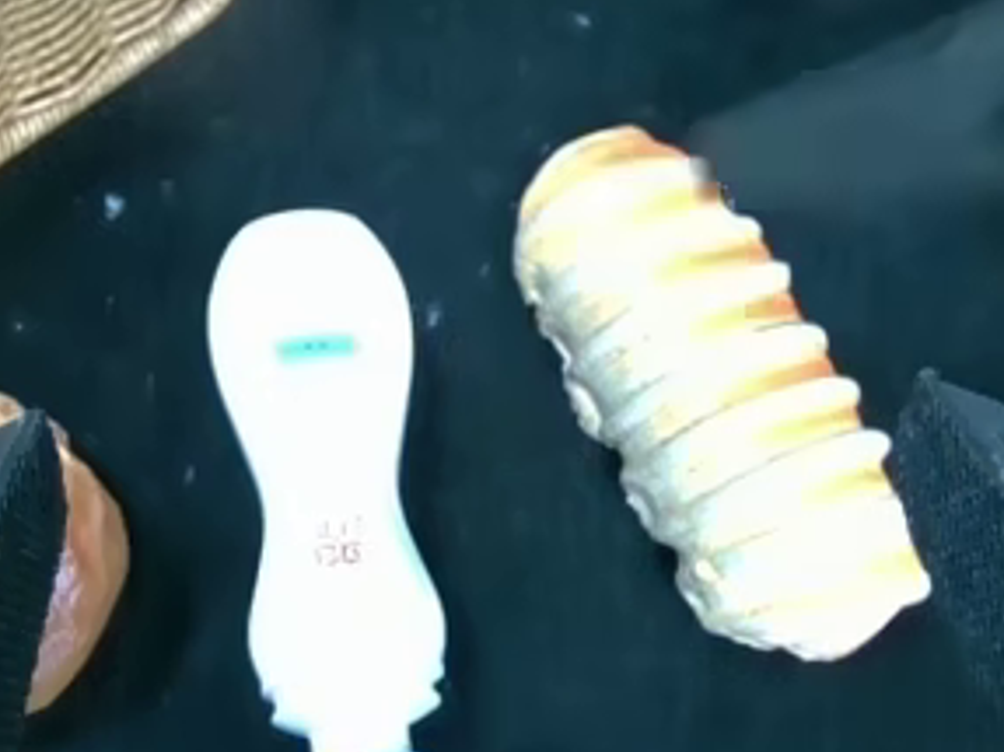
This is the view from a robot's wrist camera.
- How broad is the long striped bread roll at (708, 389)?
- 5.7 cm
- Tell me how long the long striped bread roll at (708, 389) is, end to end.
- 14.4 cm
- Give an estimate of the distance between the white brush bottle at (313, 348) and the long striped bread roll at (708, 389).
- 9.4 cm
